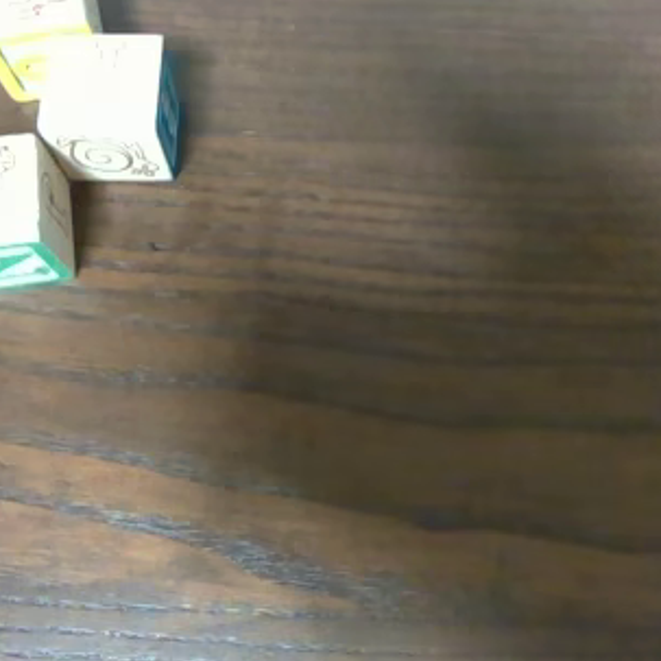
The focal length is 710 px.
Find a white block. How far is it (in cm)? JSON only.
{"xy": [107, 107], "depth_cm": 18.0}
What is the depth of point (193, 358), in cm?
19.1
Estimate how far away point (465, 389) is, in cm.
19.0
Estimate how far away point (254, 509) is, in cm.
17.9
